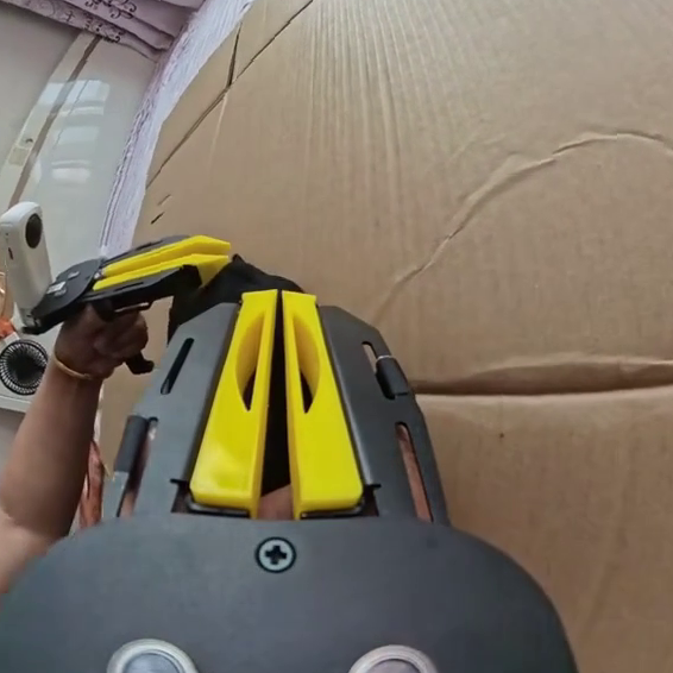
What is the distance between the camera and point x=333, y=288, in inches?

about 9.5 in

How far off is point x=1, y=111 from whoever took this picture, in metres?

about 0.869 m

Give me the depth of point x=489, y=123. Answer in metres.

about 0.164 m

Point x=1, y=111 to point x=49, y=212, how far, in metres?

about 0.750 m

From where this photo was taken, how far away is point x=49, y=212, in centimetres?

about 109.8 cm

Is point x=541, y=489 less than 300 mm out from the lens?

yes

